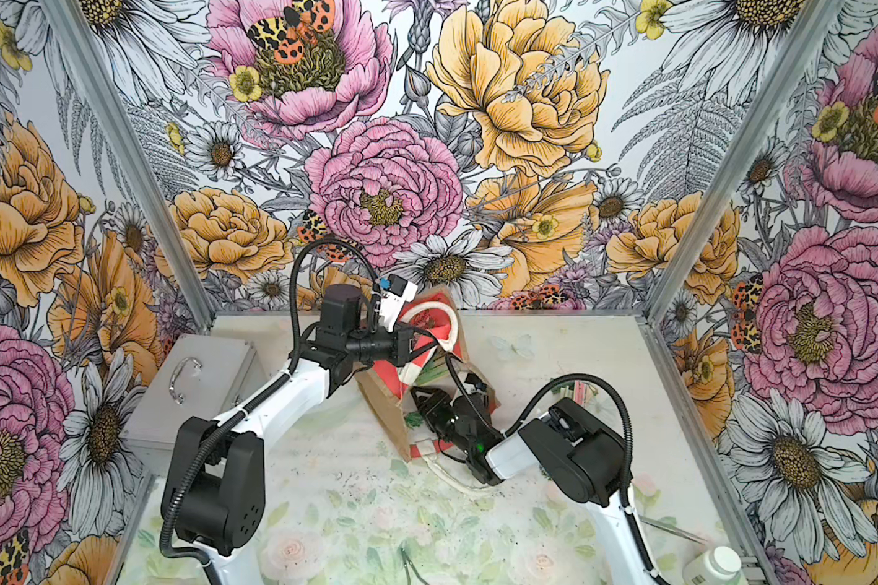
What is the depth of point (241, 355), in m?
0.946
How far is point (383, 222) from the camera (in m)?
1.066
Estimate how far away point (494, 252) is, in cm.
112.6
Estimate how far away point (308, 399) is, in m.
0.628
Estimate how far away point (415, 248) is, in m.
1.117
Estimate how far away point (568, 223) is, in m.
1.072
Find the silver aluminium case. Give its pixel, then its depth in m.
(223, 372), 0.914 m
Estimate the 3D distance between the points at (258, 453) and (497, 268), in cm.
83.5
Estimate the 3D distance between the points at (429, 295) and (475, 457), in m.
0.361
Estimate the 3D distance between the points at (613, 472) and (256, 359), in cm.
70.8
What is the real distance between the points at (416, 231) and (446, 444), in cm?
49.2
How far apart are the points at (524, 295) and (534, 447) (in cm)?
67.7
